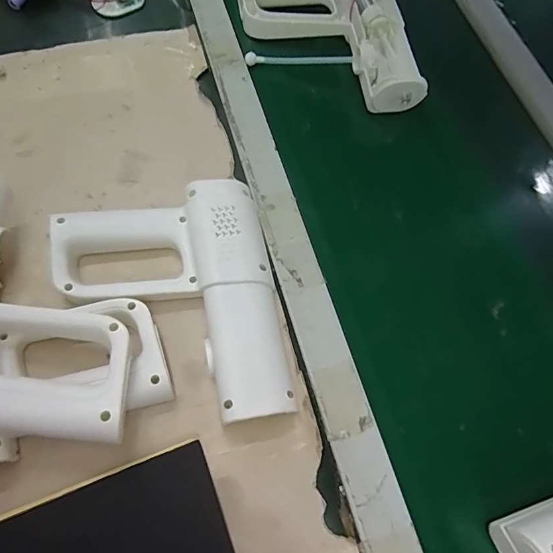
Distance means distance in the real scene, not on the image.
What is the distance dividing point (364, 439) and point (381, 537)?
6.7 cm

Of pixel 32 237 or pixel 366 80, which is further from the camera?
pixel 366 80

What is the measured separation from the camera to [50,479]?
312 millimetres

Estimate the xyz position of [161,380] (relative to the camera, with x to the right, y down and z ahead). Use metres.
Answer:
(-0.088, 0.079, 0.329)

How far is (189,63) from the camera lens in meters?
0.467

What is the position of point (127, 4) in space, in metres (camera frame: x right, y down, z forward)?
(-0.171, -0.313, 0.482)

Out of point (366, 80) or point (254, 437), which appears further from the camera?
point (366, 80)

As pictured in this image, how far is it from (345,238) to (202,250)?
0.138 meters

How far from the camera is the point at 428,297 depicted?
0.415 meters

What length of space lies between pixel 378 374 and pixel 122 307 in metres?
0.238

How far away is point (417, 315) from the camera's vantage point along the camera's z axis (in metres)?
0.414

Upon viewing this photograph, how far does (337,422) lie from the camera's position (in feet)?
1.166

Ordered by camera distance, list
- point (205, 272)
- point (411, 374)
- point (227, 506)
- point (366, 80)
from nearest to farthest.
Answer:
point (227, 506) < point (205, 272) < point (411, 374) < point (366, 80)

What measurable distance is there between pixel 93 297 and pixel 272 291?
146 mm

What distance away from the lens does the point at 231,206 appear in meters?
0.373

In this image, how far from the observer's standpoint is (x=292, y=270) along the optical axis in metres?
0.388

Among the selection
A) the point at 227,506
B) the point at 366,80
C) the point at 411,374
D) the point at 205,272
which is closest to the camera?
the point at 227,506

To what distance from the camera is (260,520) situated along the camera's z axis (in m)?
0.322

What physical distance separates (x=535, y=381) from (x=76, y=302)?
391mm

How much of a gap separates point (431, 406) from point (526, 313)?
11.7cm

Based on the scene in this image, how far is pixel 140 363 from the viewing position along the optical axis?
13.02 inches

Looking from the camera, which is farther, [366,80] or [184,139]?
[366,80]

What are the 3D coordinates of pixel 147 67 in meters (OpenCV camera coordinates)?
(-0.141, -0.228, 0.461)
